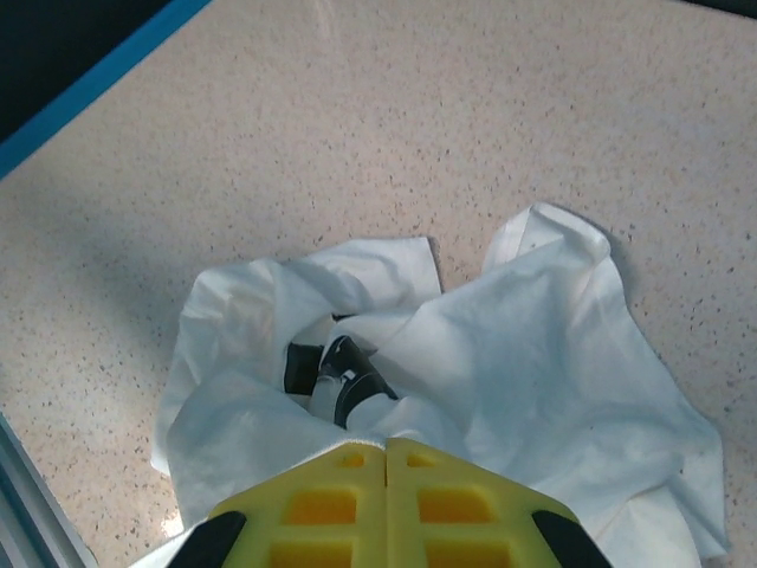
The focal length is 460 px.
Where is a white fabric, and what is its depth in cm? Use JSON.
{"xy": [524, 372], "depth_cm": 29.0}
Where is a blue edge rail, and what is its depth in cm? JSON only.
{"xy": [156, 30], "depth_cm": 62.6}
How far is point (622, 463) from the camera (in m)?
0.282
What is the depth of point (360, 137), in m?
0.455
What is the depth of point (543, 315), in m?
0.312
